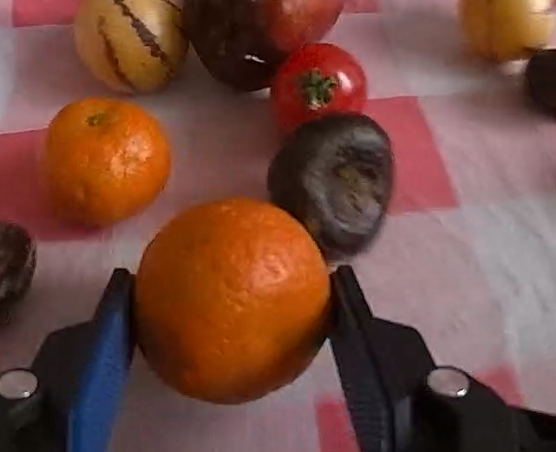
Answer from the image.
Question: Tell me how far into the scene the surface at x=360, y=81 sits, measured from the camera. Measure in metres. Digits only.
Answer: 0.17

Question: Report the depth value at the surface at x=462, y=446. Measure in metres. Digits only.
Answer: 0.07

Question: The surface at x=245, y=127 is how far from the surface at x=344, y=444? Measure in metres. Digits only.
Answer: 0.12

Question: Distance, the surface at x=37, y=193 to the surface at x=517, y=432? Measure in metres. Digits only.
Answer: 0.17

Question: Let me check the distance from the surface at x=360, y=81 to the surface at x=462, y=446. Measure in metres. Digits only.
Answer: 0.13

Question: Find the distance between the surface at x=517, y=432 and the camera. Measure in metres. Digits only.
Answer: 0.07

